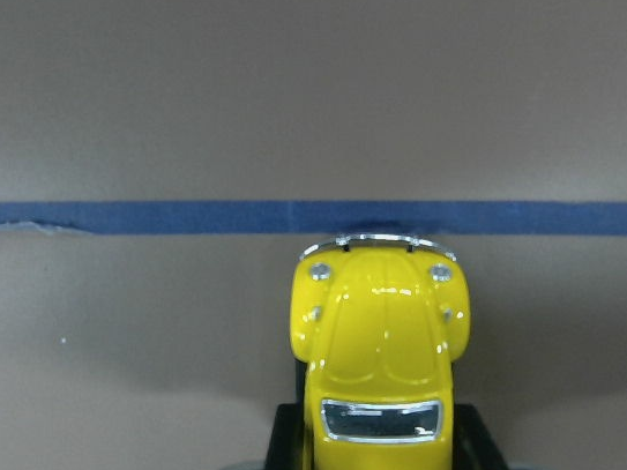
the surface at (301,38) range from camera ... 14.8cm.
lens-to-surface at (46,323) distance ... 16.7cm.
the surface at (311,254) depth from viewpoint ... 14.6cm.
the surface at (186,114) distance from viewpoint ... 15.3cm.
